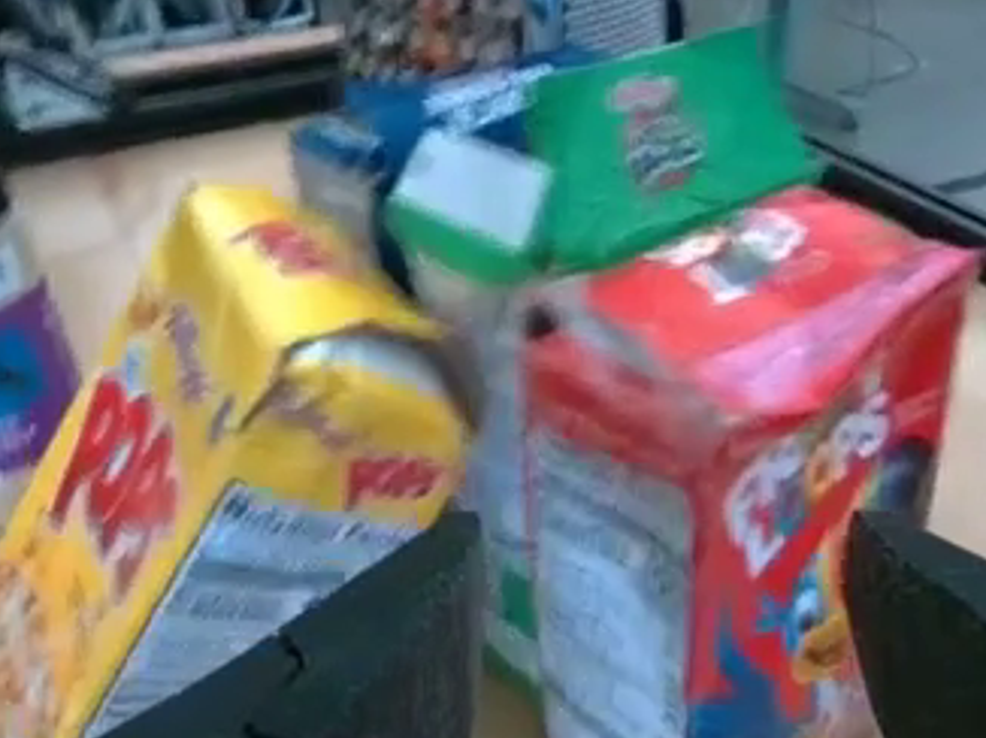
Is a rightward sweep from the image centre the one that risks meeting the red box at x=730, y=530?
yes

Panning which way, right or left, would bring the red box at x=730, y=530 through the centre of the view before it exits?
right

Suppose a toy car drives from the yellow cereal box at x=216, y=515 straight to the photo's right side. Does it have to cross the middle of the photo?
yes

